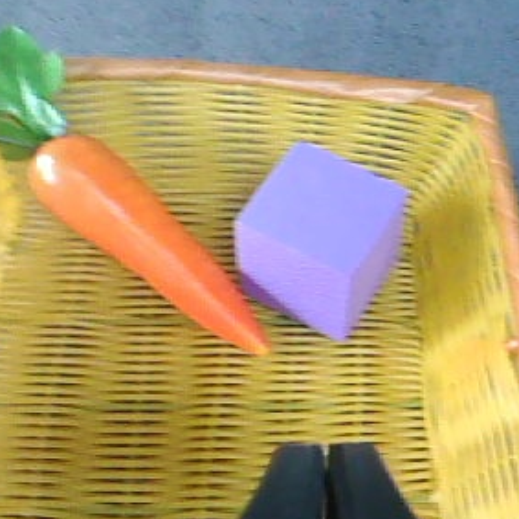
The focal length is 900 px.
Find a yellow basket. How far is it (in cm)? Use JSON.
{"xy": [30, 448], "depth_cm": 40.2}
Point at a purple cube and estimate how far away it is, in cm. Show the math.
Location: (320, 228)
Edge pixels: (281, 309), (355, 164)
Size in the image = √((355 - 281)² + (309 - 164)²) = 163 px
Physical size ≈ 7.9 cm
Depth = focal length · physical size / size in the image = 900 · 7.9 / 163 = 43.6 cm
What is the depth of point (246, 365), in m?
0.44
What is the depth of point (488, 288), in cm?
42.1
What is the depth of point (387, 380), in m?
0.44
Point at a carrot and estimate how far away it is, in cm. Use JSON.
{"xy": [79, 178], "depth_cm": 42.1}
